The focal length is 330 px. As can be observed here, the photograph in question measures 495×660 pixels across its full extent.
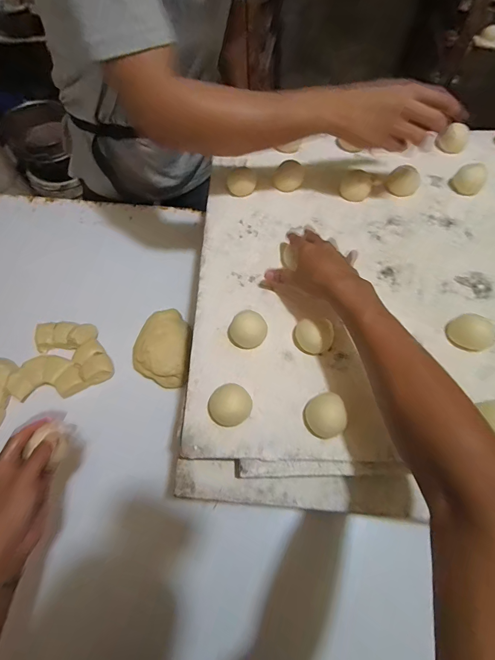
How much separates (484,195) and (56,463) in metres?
0.719

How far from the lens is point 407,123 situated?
17.20 inches

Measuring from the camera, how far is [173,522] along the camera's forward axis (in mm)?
623

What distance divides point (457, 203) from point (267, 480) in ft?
1.675

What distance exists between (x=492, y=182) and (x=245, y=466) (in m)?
0.594

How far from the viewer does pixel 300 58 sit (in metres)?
1.509

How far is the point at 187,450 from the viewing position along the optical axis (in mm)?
386

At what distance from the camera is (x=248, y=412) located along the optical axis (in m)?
0.398

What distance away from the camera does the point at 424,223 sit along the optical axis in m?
0.524

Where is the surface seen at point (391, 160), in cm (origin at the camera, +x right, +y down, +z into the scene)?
(25.4, -29.8, 58.7)

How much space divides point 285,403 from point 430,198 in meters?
0.416

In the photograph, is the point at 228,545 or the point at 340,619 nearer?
the point at 340,619

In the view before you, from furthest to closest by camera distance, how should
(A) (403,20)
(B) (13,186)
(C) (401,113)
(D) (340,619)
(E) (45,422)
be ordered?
(B) (13,186) > (A) (403,20) > (D) (340,619) > (C) (401,113) > (E) (45,422)

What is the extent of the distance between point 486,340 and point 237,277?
331 millimetres

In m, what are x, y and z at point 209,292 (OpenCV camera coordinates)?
(-0.055, -0.054, 0.479)

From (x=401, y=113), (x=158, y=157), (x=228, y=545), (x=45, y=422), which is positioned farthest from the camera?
(x=158, y=157)

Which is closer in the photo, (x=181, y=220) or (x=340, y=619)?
(x=340, y=619)

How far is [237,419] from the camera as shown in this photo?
39.3cm

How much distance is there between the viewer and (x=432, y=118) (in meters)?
0.424

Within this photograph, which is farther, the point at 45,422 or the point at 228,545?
the point at 228,545

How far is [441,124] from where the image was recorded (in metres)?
0.429

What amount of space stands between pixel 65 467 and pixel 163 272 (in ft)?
1.555

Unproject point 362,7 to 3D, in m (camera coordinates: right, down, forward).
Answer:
(0.418, -1.176, 1.220)
